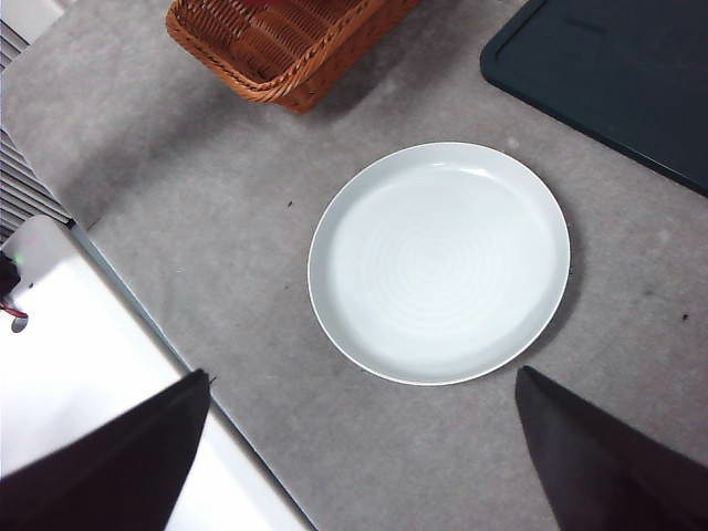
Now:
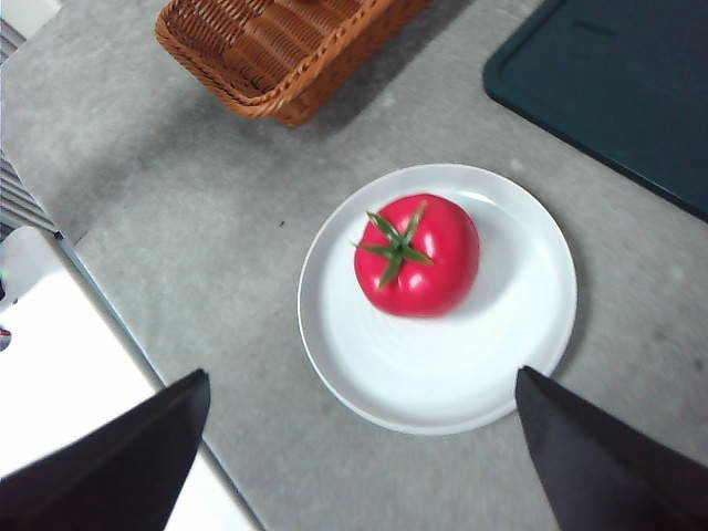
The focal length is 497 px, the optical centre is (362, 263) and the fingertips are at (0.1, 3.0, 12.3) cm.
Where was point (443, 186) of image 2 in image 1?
[443, 163]
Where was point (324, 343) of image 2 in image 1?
[334, 312]
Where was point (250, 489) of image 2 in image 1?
[265, 448]
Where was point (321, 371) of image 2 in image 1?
[331, 335]
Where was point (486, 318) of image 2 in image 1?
[485, 284]
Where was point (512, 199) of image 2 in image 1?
[510, 173]
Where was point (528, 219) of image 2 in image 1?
[524, 191]
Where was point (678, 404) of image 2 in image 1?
[667, 353]
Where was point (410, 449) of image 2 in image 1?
[417, 403]
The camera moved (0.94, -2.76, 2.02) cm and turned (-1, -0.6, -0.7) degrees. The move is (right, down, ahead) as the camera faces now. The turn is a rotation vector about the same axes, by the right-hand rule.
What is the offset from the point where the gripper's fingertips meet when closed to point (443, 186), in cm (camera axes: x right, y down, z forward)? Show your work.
Match in image 1: (443, 163)
Lens distortion: small
With the camera's turn undone = (443, 163) rotated by (1, 0.6, 0.7) degrees = (450, 155)
Disparity in y = 155 - 186 = -31 px
Pixels from centre = 155 - 263 = -108 px
Depth = (focal length * move down - pixels from centre * move ahead) / disparity = (497 * (-2.76) - (-108) * 2.02) / (-31) = (-1371.72 - (-218.16)) / (-31) = -1153.56 / (-31) = 37.2 cm
Right of the camera = (x - centre x) * depth / focal length = (443 - 362) * 37.2 / 497 = 6.1 cm
Down from the camera = (y - centre y) * depth / focal length = (186 - 263) * 37.2 / 497 = -5.8 cm
Offset = (right, down, depth) - fingertips = (6.1, -5.8, 37.2) - (0.1, 3.0, 12.3) = (6.0, -8.8, 24.9) cm
Between the fingers? no
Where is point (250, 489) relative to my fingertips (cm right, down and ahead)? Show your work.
Match in image 1: (265, 448)
Lens distortion: small
With the camera's turn undone = (265, 448) rotated by (1, 0.6, 0.7) degrees = (269, 437)
Disparity in y = 437 - 489 = -52 px
Pixels from centre = 437 - 263 = 174 px
Depth = (focal length * move down - pixels from centre * move ahead) / disparity = (497 * (-2.76) - 174 * 2.02) / (-52) = (-1371.72 - 351.48) / (-52) = -1723.2 / (-52) = 33.1 cm
Right of the camera ≈ -7.4 cm
Down from the camera ≈ 14.9 cm
Offset = (right, down, depth) - fingertips = (-7.4, 14.9, 33.1) - (0.1, 3.0, 12.3) = (-7.5, 11.9, 20.8) cm
Between the fingers? no
